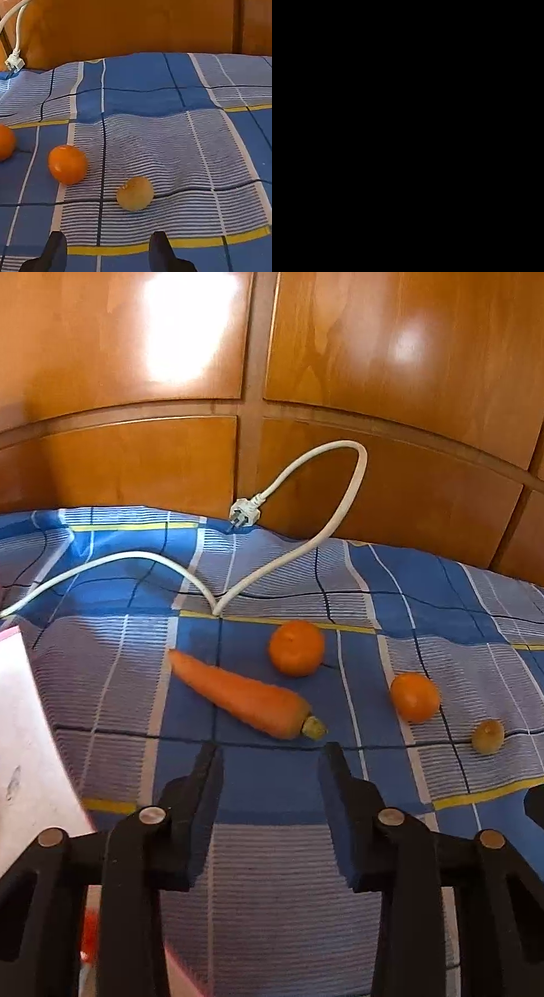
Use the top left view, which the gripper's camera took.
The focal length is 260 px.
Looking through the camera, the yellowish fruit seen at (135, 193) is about 191 mm away.
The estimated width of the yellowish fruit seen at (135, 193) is 29 mm.
